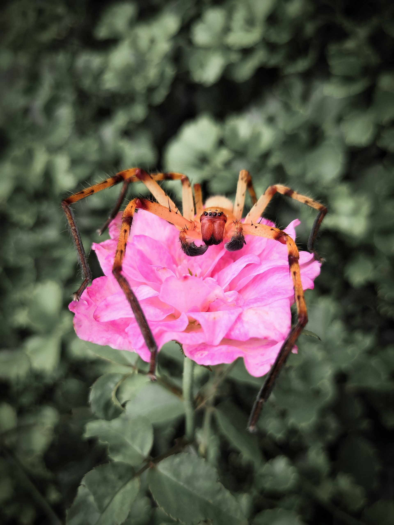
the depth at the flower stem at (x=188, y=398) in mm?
~142 mm
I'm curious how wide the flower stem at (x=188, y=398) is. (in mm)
~3 mm
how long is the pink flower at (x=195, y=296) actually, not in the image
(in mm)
~63 mm
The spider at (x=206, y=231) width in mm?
~75 mm
